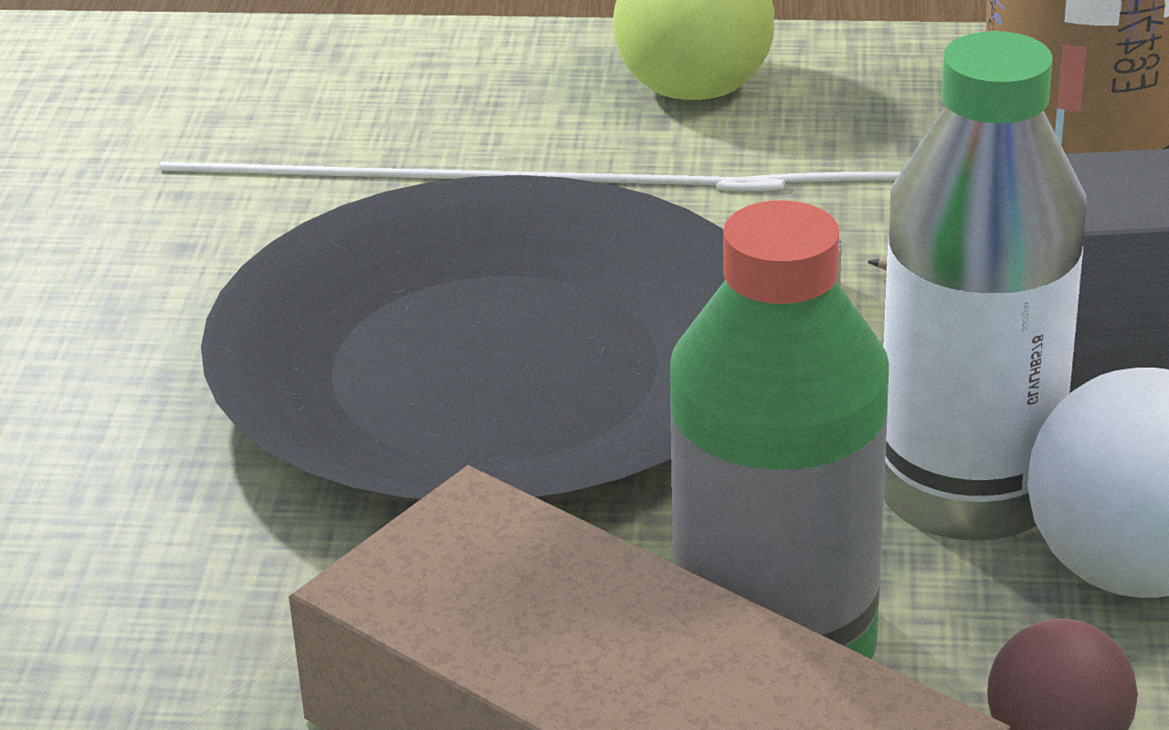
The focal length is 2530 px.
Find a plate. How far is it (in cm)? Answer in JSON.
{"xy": [466, 334], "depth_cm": 86.3}
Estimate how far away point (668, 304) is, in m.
0.866
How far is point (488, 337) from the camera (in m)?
0.861
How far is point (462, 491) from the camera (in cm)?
72.1
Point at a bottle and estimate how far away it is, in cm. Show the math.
Location: (783, 430)
Endpoints: (769, 610), (787, 200)
Size in the image = sqrt((787 - 769)^2 + (610 - 200)^2) = 410 px
True size: about 11.3 cm
Depth = focal length * true size / size in the image = 2530 * 11.3 / 410 = 69.7 cm
